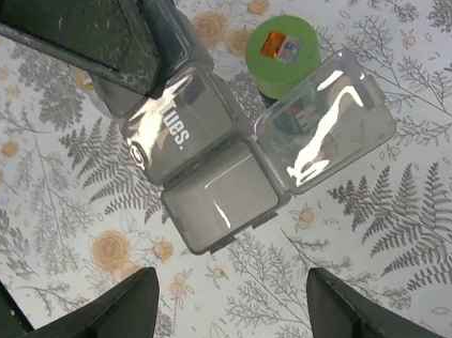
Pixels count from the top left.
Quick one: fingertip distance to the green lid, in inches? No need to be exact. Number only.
7

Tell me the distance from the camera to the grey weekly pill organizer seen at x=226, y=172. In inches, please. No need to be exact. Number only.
5

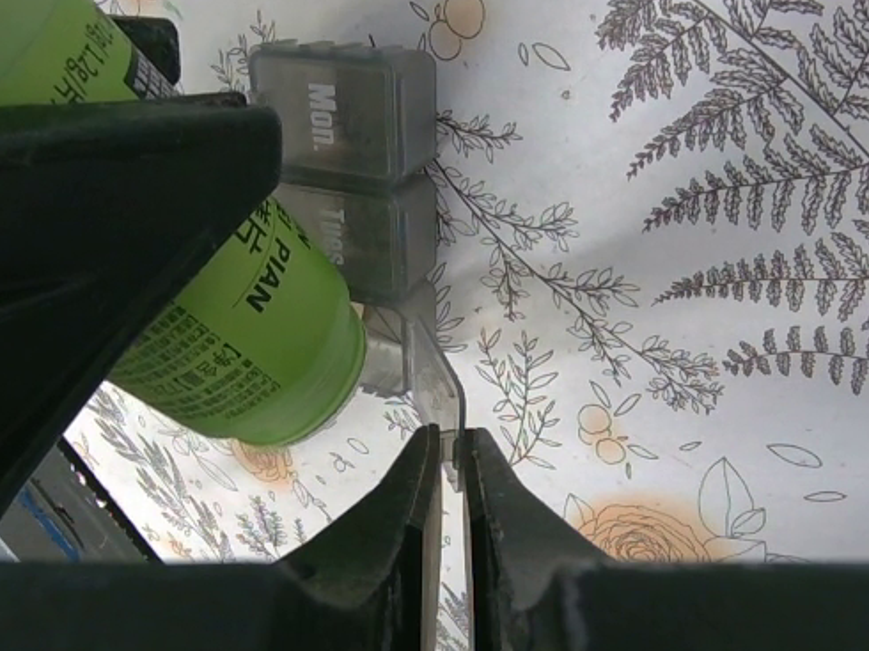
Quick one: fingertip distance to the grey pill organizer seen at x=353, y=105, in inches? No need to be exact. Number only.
3

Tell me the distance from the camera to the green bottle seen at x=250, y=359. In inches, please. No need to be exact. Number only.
5

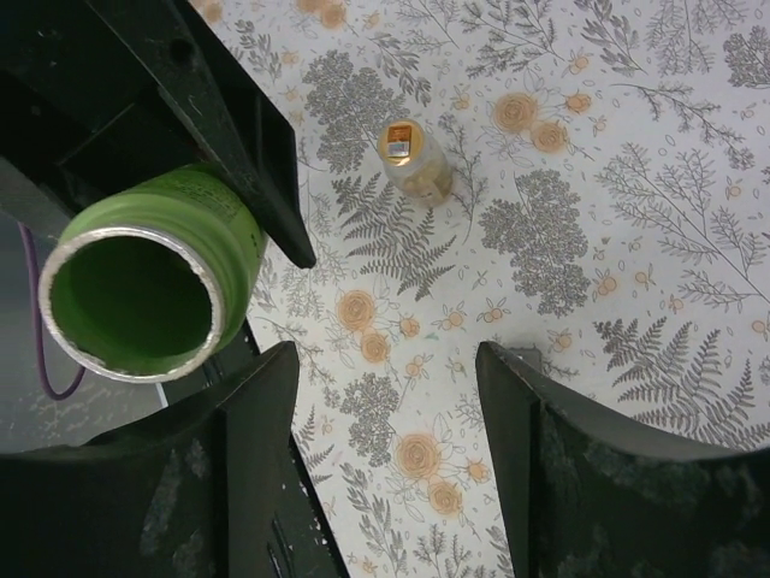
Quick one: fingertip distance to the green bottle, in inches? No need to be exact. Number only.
3

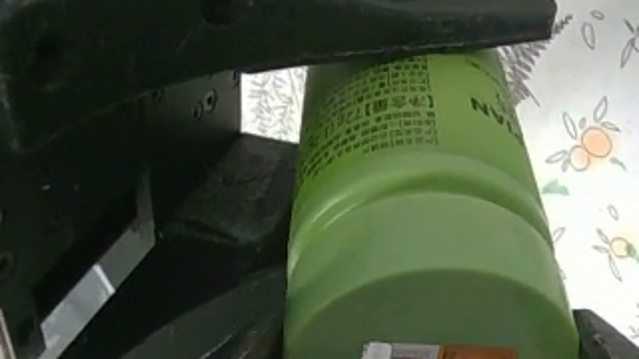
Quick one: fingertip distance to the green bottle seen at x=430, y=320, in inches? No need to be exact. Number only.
1

